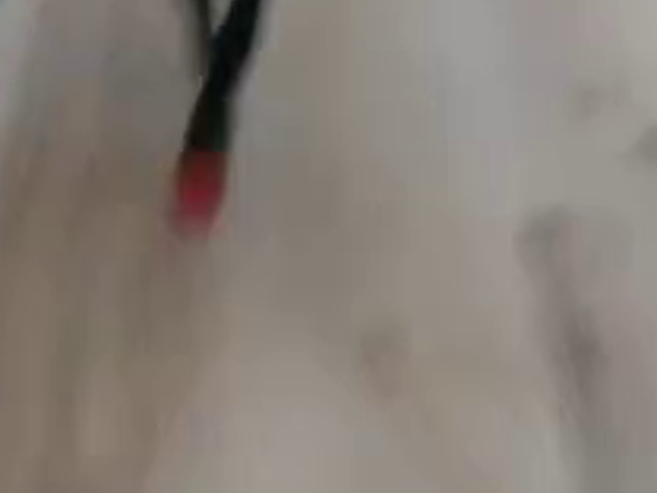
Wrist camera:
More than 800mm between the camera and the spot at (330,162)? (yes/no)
No
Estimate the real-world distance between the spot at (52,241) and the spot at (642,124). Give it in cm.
I get 21.3cm.
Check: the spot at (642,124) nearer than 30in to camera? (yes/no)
Yes
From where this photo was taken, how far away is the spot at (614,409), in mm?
It's 301mm away.
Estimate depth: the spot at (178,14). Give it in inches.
It's 15.2in away.
